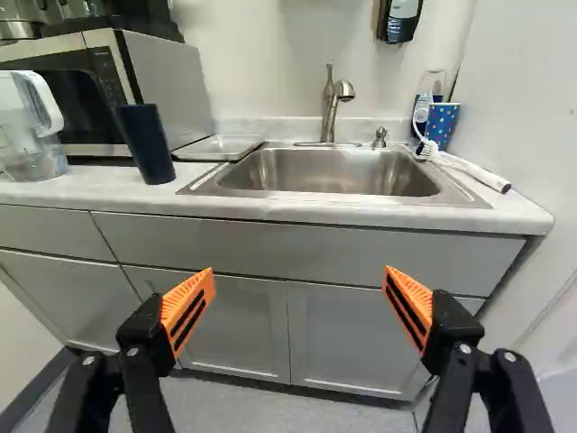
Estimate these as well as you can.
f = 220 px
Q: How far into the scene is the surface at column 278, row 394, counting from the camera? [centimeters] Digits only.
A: 86.1
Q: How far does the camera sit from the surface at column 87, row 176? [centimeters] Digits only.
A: 57.6
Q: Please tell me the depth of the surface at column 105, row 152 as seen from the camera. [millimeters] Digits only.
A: 625
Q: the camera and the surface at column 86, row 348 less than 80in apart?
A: Yes.
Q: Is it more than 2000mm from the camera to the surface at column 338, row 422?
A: No.
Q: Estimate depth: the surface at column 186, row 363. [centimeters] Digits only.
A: 86.7
